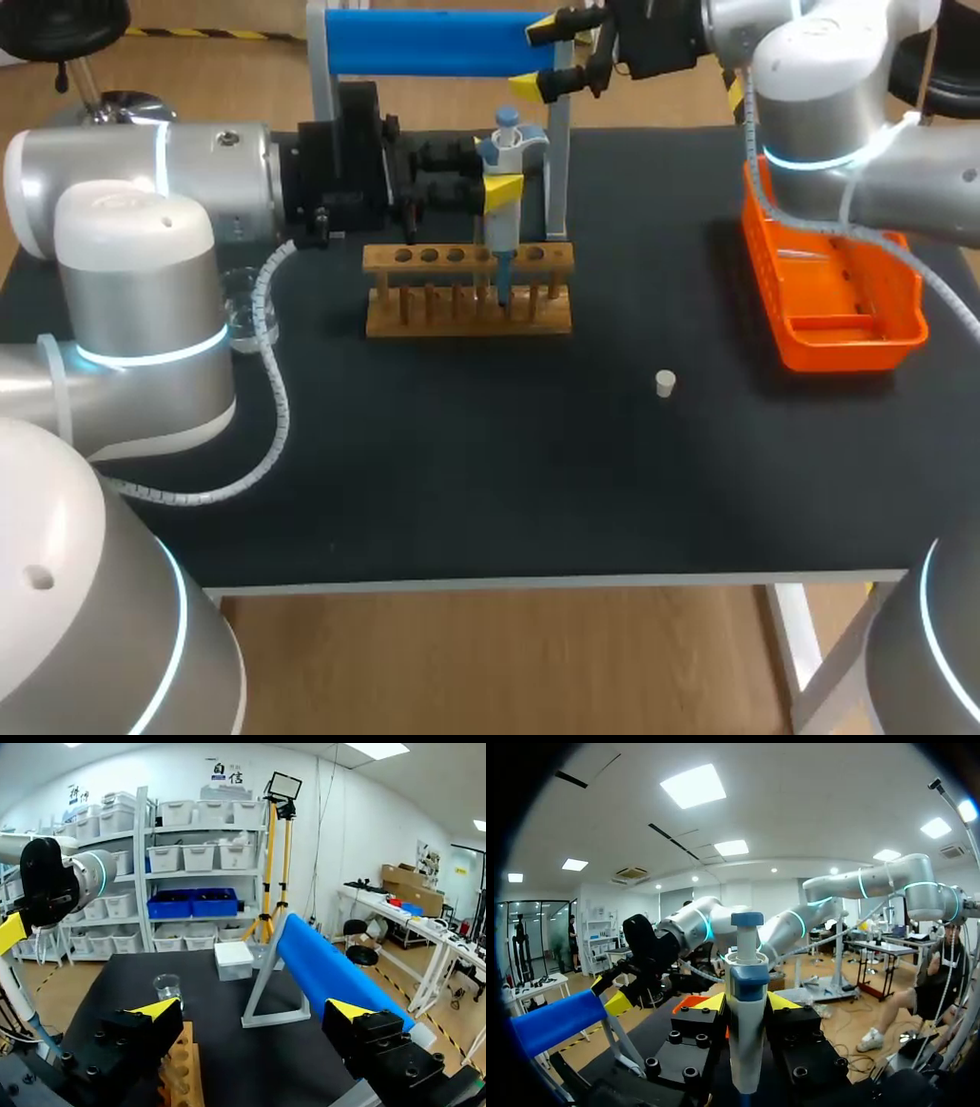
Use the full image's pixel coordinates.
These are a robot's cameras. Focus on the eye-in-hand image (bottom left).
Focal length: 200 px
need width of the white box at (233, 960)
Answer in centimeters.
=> Roughly 10.8 cm
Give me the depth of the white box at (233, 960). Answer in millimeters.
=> Roughly 578 mm
